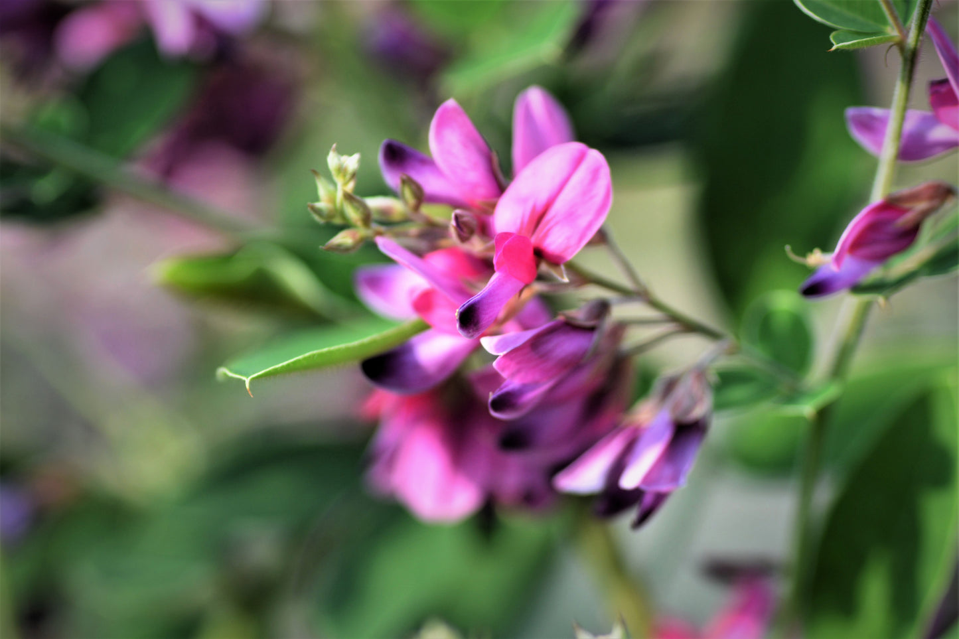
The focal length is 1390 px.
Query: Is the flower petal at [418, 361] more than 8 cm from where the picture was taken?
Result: yes
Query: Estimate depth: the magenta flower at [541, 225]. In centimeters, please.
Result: 10 cm
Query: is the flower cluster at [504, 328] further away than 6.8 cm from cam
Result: yes
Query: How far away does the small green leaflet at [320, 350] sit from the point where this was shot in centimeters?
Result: 10 cm
